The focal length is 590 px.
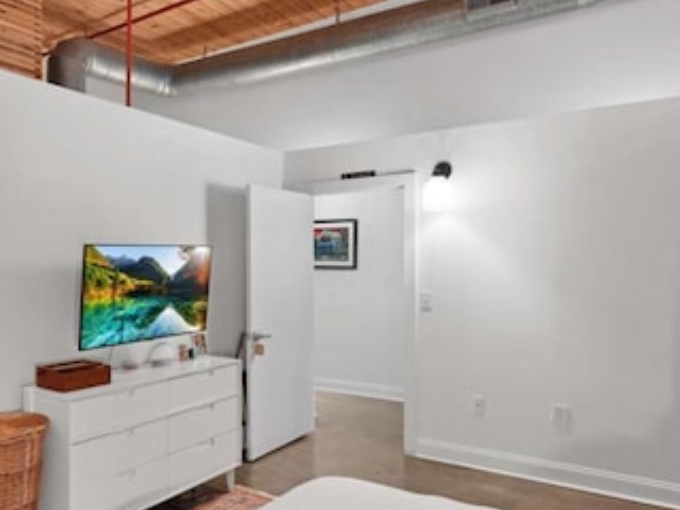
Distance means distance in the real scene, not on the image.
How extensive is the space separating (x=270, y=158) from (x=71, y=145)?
1995 millimetres

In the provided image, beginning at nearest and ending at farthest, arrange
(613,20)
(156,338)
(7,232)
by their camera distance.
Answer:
1. (7,232)
2. (156,338)
3. (613,20)

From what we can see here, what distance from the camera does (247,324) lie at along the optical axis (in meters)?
4.00

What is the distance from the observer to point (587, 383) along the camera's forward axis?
12.7 feet

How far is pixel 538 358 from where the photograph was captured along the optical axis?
400cm

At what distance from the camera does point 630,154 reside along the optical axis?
376 cm

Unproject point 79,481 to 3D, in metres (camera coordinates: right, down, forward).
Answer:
(-1.16, 1.00, 2.50)

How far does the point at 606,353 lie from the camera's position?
383 cm

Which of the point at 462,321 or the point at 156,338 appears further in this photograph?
the point at 462,321

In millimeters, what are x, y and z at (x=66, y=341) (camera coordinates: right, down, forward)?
(-1436, 452, 2906)

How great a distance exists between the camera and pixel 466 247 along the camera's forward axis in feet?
13.8

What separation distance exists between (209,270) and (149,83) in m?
2.29

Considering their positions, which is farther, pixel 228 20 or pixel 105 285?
pixel 228 20

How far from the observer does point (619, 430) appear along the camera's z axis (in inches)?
149

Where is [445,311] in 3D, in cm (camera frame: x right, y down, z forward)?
(68, 38, 427)

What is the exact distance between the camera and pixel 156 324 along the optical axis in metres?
3.24

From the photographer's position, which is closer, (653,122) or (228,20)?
(653,122)

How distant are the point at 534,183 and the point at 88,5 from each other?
3444mm

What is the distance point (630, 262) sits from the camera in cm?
378

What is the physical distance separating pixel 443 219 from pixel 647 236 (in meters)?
1.17

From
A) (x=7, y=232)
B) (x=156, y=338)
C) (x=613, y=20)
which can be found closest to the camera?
(x=7, y=232)

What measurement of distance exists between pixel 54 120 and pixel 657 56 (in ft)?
12.1

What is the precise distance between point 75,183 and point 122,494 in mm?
1572
